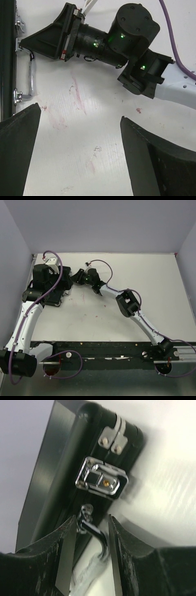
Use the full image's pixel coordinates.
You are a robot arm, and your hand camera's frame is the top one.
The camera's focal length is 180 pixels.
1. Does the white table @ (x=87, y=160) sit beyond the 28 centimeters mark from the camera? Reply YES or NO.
YES.
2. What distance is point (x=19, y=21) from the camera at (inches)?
13 inches.
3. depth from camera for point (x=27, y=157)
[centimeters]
12 centimeters.
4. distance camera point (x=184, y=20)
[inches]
21 inches.
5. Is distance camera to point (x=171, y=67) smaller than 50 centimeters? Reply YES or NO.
YES.
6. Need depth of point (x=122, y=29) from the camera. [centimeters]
26 centimeters.
